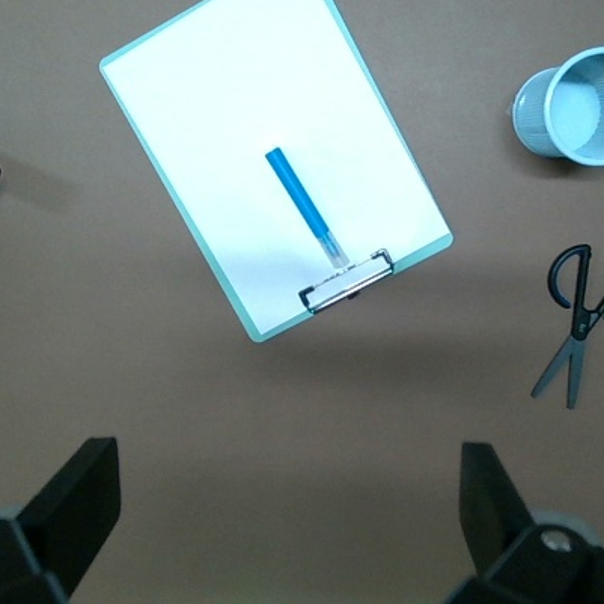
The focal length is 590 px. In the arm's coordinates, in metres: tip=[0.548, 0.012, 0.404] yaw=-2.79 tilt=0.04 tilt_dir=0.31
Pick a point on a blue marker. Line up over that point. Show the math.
Blue marker: pixel (277, 160)
Spot straight below the gripper: (333, 259)
Offset right in the image: about -0.051 m
Offset up in the image: about 0.094 m
Image right, in the arm's axes = (cos(yaw), sin(yaw)) = (cos(-2.79), sin(-2.79)) = (-0.939, -0.344)
Image up, in the arm's axes = (-sin(yaw), cos(yaw)) = (0.344, -0.939)
Move = offset right * image right + offset up * image up = -0.051 * (-0.939, -0.344) + 0.094 * (0.344, -0.939) = (0.080, -0.071) m
Goal = tip + move = (0.548, 0.012) + (0.080, -0.071) = (0.628, -0.059) m
Length of the move = sqrt(0.080^2 + (-0.071)^2) = 0.107 m
Lined up already (within 0.02 m)? 0.107 >= 0.02, so no
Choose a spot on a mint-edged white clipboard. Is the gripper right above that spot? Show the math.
Mint-edged white clipboard: pixel (258, 70)
Spot straight below the gripper: (333, 259)
Offset right in the image: about -0.069 m
Offset up in the image: about 0.179 m
Image right, in the arm's axes = (cos(yaw), sin(yaw)) = (cos(-2.79), sin(-2.79)) = (-0.939, -0.344)
Image up, in the arm's axes = (-sin(yaw), cos(yaw)) = (0.344, -0.939)
Move = offset right * image right + offset up * image up = -0.069 * (-0.939, -0.344) + 0.179 * (0.344, -0.939) = (0.126, -0.144) m
Goal = tip + move = (0.548, 0.012) + (0.126, -0.144) = (0.674, -0.132) m
Length of the move = sqrt(0.126^2 + (-0.144)^2) = 0.191 m
Lined up (within 0.02 m)? 0.191 >= 0.02, so no
